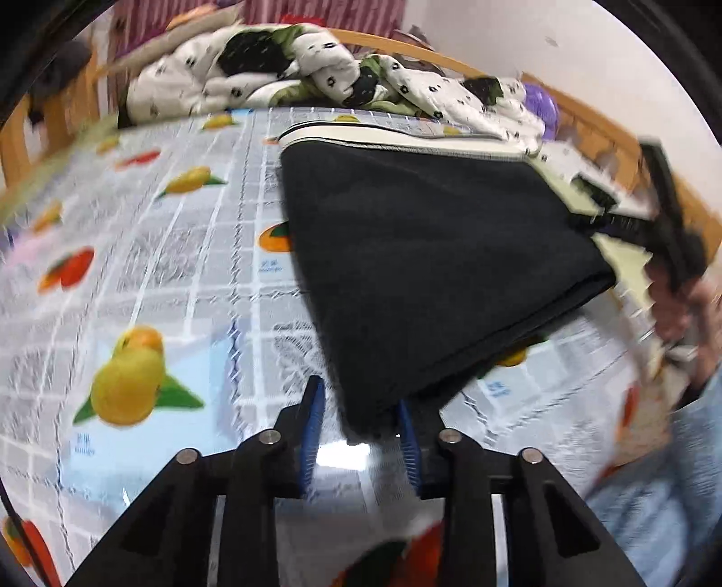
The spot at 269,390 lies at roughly 132 millimetres from the camera.
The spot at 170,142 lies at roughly 318 millimetres from the camera.
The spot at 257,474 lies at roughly 61 millimetres from the camera.
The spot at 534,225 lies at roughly 207 millimetres from the camera.
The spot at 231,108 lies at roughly 441 millimetres from the camera.
